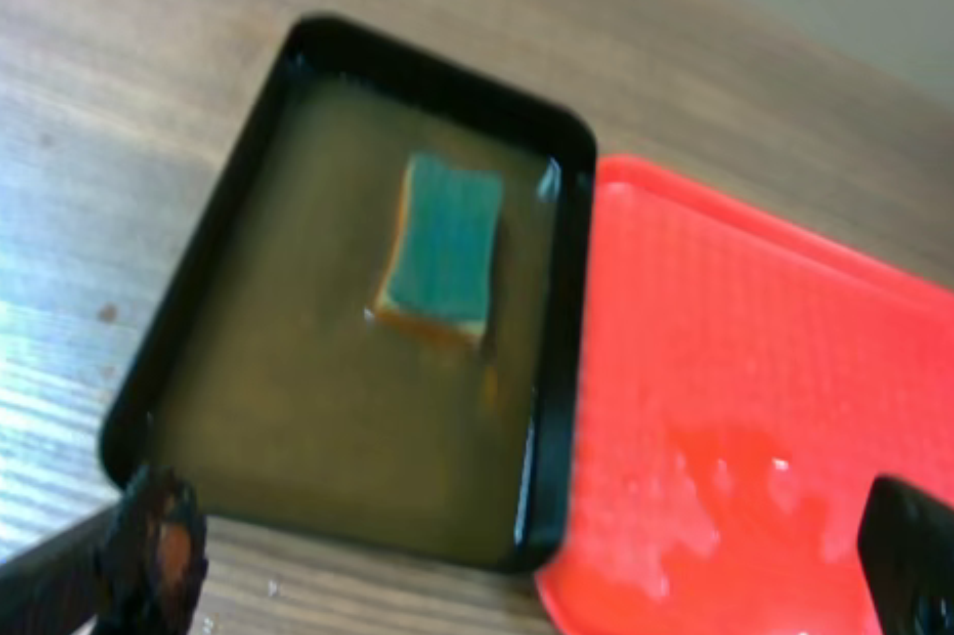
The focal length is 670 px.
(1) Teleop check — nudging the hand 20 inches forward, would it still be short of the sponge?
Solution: No
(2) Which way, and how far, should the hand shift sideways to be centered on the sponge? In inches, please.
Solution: 1.9 inches left
